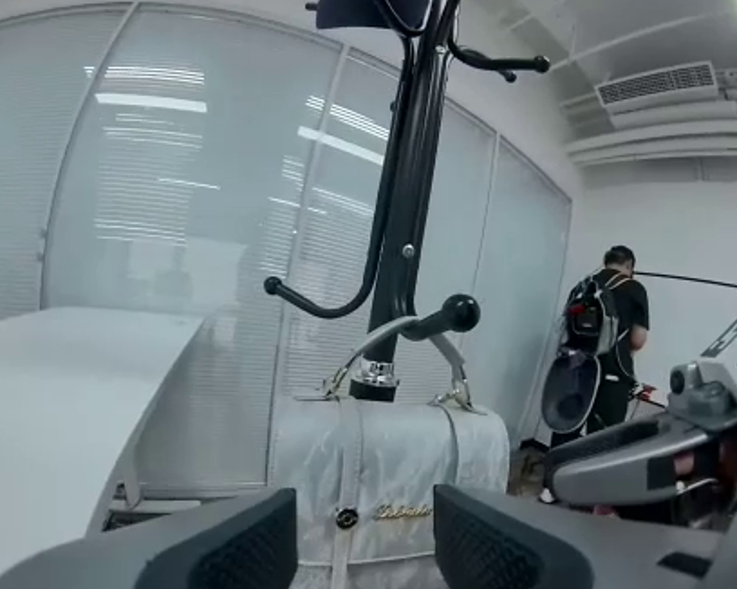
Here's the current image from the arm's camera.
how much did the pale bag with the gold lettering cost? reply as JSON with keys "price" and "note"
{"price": null, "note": "can't tell the price from a photo"}
In terms of distance from the camera, by what margin does the spot at (378, 324) exceed the spot at (300, 416)?
Just about 9.8 centimeters.
Tell me how far into the scene the handbag at pixel (385, 515) sits, measured from the camera.
Depth: 14.2 centimeters.
What's the distance to the spot at (297, 400) from the camera position?
About 17.4 centimeters.
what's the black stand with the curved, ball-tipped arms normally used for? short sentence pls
It's normally used for hanging up things like coats, hats and bags.
In terms of distance from the camera, does the spot at (266, 264) exceed the spot at (533, 450)?
no
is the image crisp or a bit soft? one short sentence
It's a bit soft, with fine details somewhat smeared.
